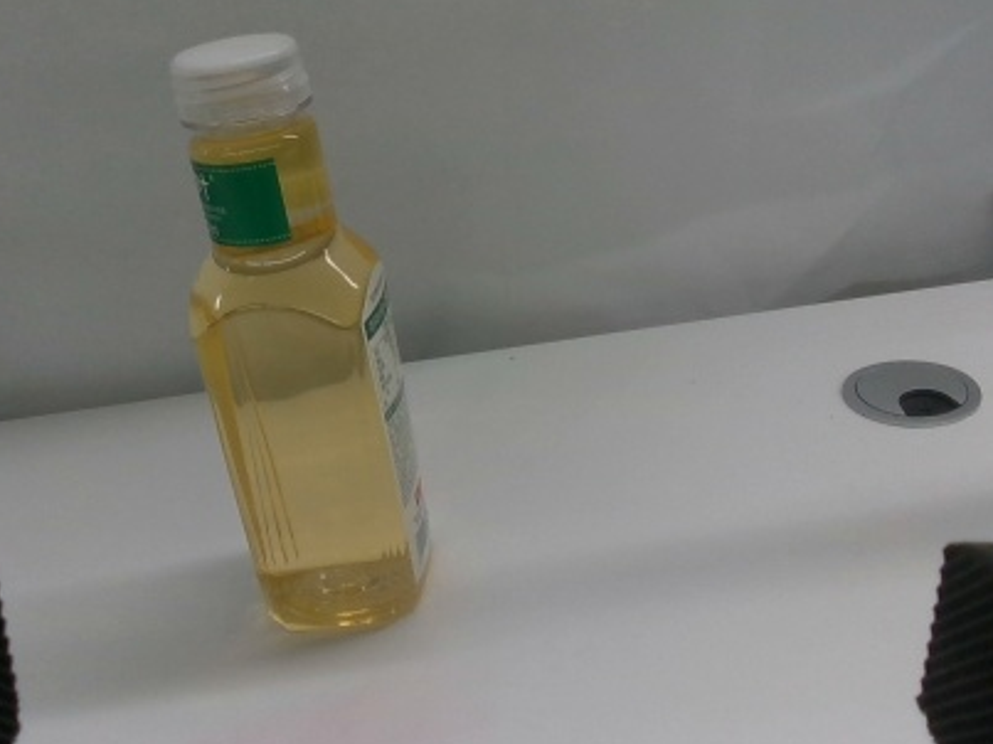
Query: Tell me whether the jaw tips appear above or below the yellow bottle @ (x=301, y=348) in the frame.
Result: In the frame, the jaw tips are below the yellow bottle @ (x=301, y=348).
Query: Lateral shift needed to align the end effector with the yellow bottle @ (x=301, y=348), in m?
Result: 0.046 m to the left, approximately.
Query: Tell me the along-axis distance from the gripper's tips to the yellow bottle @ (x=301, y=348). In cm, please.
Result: The yellow bottle @ (x=301, y=348): 21.4 cm.
